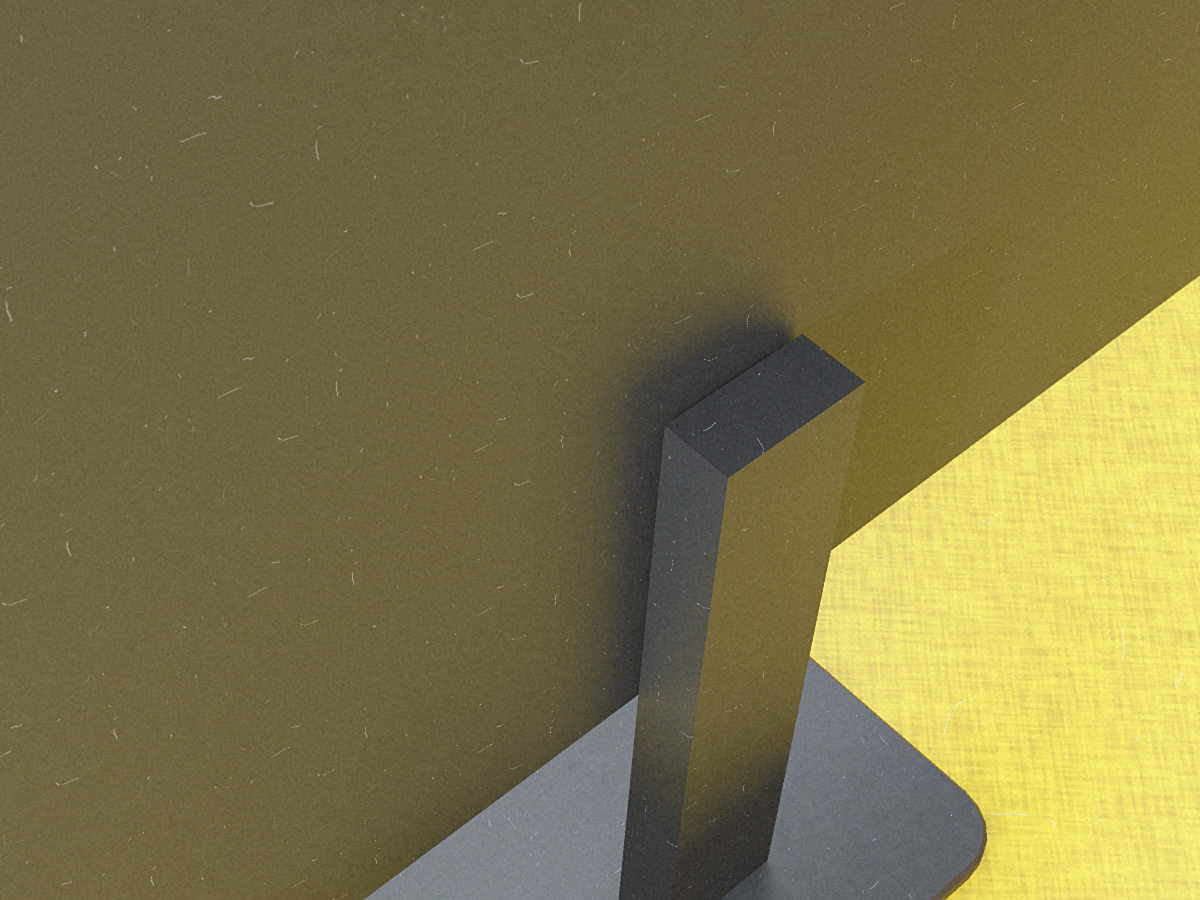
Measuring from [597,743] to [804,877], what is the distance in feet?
0.322

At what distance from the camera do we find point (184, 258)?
0.390m

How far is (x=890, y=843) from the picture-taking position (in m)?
0.790

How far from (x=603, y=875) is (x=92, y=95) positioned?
48.9 cm

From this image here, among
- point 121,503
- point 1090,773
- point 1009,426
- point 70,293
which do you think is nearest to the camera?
point 70,293

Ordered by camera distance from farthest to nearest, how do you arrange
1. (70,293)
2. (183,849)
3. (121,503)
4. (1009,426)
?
(1009,426), (183,849), (121,503), (70,293)

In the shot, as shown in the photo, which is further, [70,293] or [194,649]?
[194,649]

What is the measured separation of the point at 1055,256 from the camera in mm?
694

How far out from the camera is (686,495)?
1.889 feet

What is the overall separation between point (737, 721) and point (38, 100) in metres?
0.386

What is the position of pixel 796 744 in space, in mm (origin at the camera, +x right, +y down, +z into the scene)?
(79, 118, 818)

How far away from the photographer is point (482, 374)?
1.600ft

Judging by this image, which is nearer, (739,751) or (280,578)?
(280,578)

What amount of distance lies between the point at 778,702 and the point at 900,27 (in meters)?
0.252

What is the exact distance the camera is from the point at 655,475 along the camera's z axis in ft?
1.913

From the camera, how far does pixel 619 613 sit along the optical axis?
2.039 ft

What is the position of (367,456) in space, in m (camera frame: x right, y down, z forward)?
(-0.054, 0.002, 0.474)

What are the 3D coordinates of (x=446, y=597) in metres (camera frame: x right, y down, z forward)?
(-0.041, 0.039, 0.540)

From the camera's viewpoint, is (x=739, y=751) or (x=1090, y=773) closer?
(x=739, y=751)

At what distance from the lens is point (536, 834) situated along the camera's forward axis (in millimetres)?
786

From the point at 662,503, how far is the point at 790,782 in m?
0.253

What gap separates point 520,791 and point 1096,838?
0.749 ft

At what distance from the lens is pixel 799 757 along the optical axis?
2.671 feet
